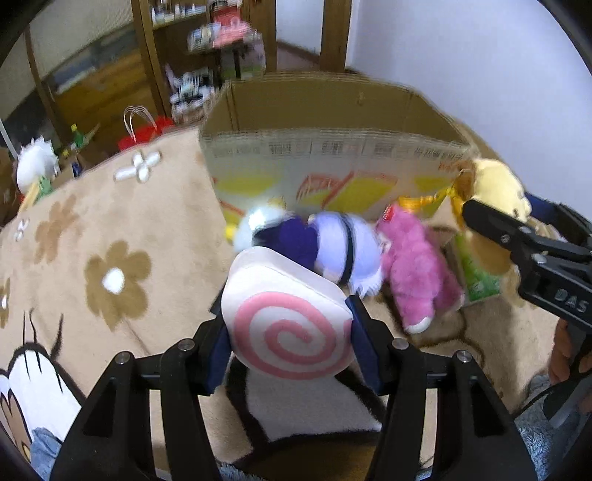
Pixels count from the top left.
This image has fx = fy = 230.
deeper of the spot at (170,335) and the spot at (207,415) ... the spot at (170,335)
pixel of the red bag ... (144,136)
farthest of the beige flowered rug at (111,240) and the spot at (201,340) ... the beige flowered rug at (111,240)
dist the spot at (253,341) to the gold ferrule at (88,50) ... not visible
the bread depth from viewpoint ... not in this picture
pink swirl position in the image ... (289,322)
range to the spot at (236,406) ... 14.6 cm
